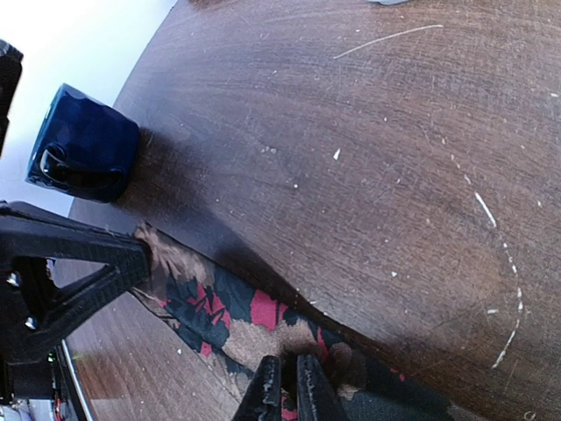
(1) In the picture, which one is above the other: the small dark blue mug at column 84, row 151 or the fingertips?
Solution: the small dark blue mug at column 84, row 151
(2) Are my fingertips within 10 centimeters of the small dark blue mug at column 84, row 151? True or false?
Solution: false
